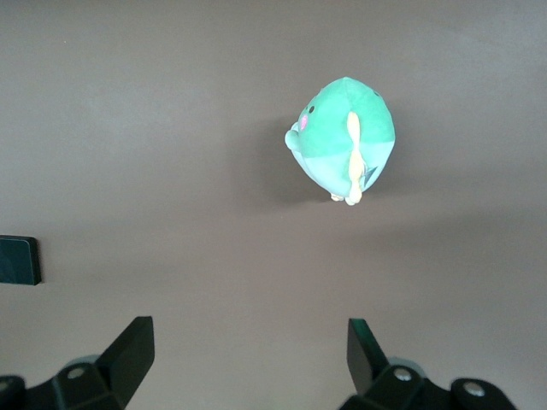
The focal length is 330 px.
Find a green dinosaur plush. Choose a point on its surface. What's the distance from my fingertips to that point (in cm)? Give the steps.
Where the fingertips would meet: pixel (253, 326), depth ≈ 16.4 cm
Green dinosaur plush: pixel (343, 139), depth ≈ 32.8 cm
Ahead = object depth − fingertip depth = 32.8 − 16.4 = 16.4 cm
Right of the fingertips ≈ 7.8 cm
Down from the fingertips ≈ -12.6 cm
Distance = √(ahead² + right² + down²) = √(16.4² + 7.8² + (-12.6)²) = 22.1 cm
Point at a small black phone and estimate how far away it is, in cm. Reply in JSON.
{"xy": [20, 260], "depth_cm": 55.7}
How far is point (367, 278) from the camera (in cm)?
54.8
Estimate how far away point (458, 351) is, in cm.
56.9
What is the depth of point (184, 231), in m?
0.546
